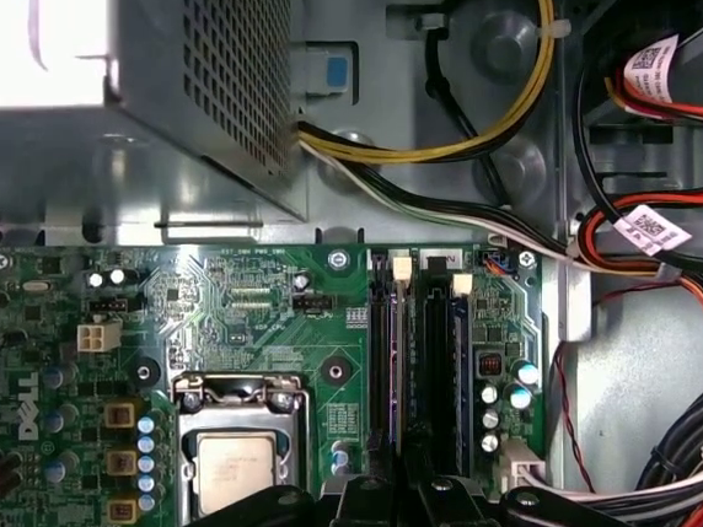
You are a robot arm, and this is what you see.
Operator: Which sits in front relative to the camera, the spot at pixel (282, 179) or the spot at pixel (350, 79)?
Robot: the spot at pixel (282, 179)
Operator: Which lies at a shorter distance from the camera: the processor socket at (236, 464) or the spot at pixel (667, 477)?
Robot: the spot at pixel (667, 477)
Operator: What's the depth to the spot at pixel (607, 370)? (Unit: cm) A rough figure will do. Don't use digits.
Robot: twenty centimetres
Operator: Guess how far the spot at pixel (65, 392) is from the lens. (Unit: cm) A rough figure will do. Don't use digits.
Robot: nineteen centimetres
Operator: is the spot at pixel (425, 388) further away than 8 centimetres from cam
Yes or no?
Robot: yes
